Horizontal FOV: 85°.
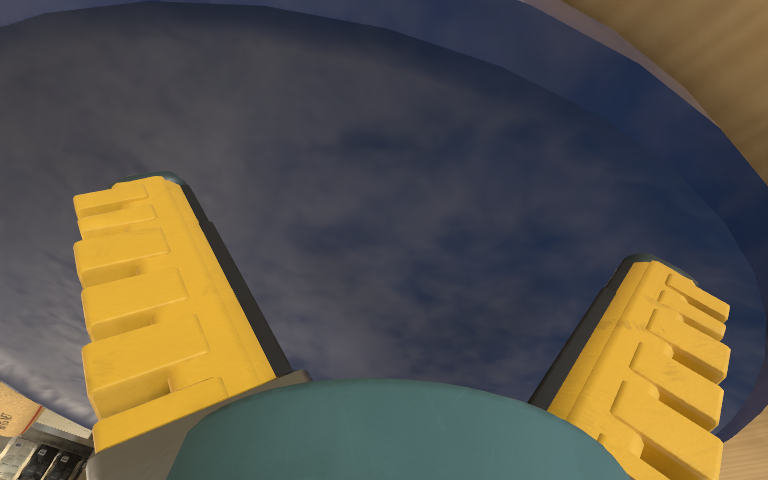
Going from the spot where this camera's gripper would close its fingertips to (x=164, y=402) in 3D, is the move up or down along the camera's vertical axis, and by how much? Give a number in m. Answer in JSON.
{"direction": "down", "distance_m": 0.017}

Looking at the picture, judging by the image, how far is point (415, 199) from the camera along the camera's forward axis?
0.711 ft

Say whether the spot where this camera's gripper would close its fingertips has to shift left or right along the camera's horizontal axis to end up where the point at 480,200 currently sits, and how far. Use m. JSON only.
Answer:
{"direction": "right", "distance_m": 0.044}

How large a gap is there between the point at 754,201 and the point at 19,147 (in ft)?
1.180

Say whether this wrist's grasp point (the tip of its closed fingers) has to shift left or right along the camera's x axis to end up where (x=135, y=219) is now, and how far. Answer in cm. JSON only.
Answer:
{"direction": "left", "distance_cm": 5.6}

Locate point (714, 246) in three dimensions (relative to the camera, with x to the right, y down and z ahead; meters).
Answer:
(0.162, 0.003, 0.206)

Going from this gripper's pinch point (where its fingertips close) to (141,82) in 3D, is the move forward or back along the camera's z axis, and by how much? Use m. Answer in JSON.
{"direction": "forward", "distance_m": 0.071}

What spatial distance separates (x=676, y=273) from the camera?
10.4cm

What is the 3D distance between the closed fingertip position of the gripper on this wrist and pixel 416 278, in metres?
0.143

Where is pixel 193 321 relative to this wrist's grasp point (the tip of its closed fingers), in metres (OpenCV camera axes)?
(-0.036, 0.008, -0.050)

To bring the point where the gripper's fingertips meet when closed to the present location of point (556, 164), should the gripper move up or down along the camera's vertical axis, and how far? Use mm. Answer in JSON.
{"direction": "up", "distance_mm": 40}

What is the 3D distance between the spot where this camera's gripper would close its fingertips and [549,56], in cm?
9.4

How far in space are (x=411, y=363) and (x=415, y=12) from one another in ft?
0.834

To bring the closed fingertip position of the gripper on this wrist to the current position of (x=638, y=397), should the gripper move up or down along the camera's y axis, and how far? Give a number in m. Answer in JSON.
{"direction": "down", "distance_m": 0.021}

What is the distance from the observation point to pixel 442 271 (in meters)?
0.252

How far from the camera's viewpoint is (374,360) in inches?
13.04

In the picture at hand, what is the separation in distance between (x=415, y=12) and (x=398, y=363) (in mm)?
256

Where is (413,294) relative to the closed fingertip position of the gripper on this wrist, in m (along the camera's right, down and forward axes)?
(0.014, 0.030, 0.152)

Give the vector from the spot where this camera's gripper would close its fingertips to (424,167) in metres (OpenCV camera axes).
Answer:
(0.014, -0.040, 0.085)

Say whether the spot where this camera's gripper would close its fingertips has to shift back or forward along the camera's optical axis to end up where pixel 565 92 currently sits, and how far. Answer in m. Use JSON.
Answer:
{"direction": "forward", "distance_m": 0.038}
